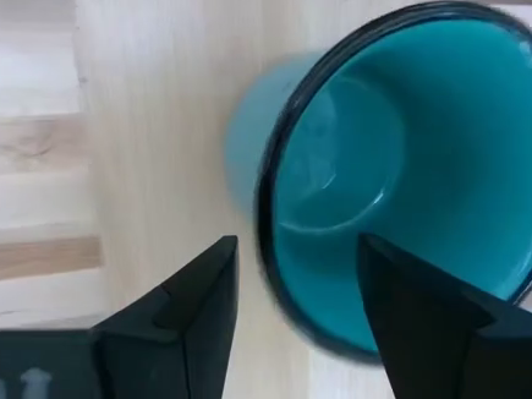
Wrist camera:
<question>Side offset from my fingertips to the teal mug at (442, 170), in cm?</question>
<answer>Close to 6.8 centimeters right.</answer>
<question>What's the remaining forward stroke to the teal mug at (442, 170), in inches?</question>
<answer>About 2.6 inches along the axis.</answer>
